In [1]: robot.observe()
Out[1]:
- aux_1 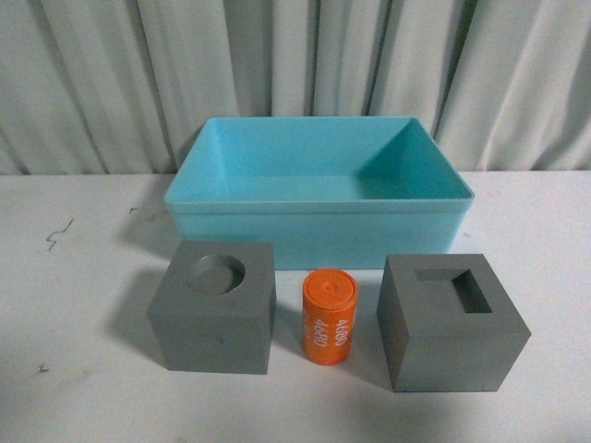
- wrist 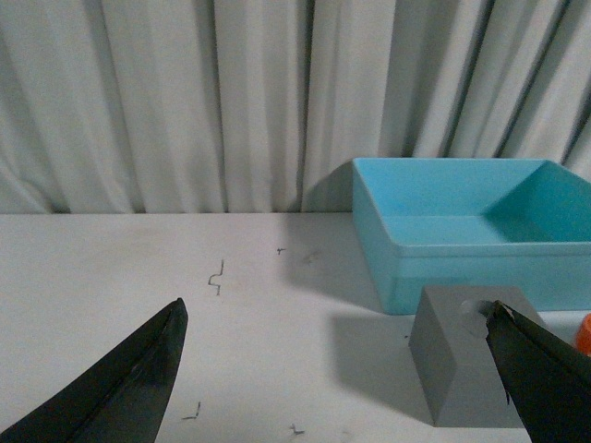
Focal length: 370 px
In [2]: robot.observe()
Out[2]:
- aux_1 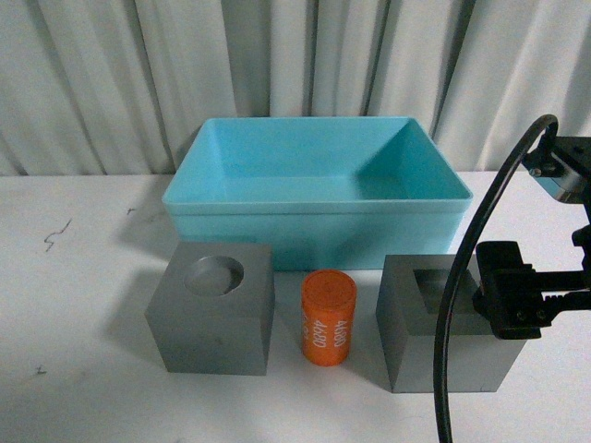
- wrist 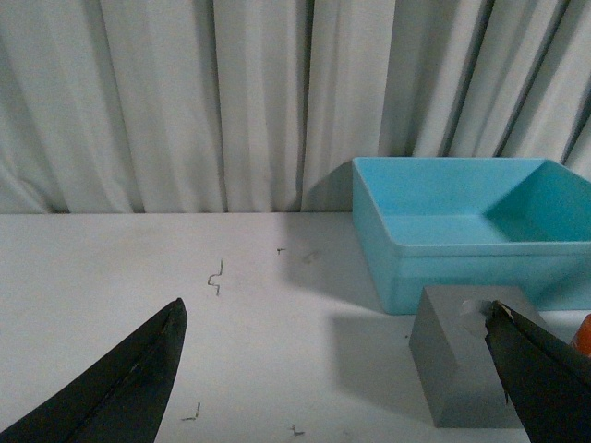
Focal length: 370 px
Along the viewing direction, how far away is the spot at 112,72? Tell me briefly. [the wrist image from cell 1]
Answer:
Roughly 49.7 cm from the viewpoint.
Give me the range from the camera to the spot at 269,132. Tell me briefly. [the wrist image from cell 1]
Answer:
I'd estimate 54.4 cm.
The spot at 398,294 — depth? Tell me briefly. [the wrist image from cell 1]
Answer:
40.1 cm from the camera.
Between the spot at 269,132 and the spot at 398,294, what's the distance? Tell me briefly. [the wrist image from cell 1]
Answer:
29.7 cm
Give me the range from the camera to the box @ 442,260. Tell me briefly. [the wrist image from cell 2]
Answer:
37.2 cm or so.
